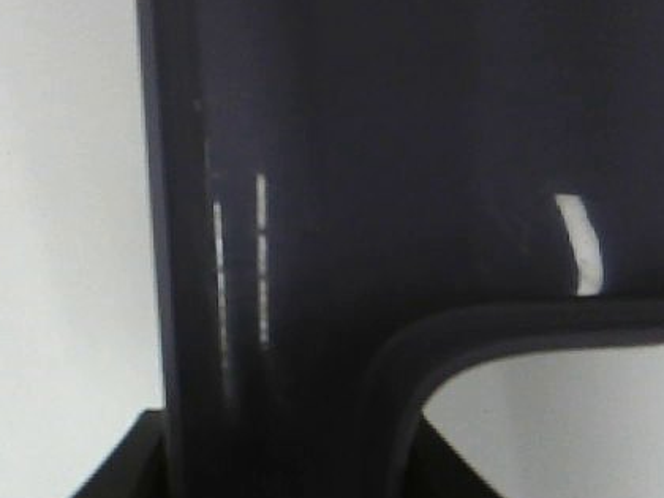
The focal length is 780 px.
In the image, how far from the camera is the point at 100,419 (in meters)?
0.198

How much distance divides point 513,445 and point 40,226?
12.8 cm

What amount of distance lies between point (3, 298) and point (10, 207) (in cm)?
2.3

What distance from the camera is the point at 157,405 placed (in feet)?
0.644

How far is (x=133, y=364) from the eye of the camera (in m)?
0.194

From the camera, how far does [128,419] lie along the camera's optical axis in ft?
0.648

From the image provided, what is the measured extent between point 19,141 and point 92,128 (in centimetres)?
1.8

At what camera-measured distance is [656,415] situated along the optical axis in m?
0.192

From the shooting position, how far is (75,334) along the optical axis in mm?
193

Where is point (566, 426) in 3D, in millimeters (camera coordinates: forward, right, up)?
(194, 56, -43)

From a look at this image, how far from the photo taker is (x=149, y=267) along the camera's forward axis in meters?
0.189

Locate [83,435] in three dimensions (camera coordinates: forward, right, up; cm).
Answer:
(19.9, -6.5, -4.9)

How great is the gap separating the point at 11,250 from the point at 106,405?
4.6cm

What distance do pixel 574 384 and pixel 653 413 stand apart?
19mm

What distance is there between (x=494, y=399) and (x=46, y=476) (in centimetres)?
11.7

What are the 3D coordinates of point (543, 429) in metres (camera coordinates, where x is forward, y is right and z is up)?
(0.194, 0.051, -0.044)

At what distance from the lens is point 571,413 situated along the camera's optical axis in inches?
7.60

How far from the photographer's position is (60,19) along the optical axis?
0.178 meters
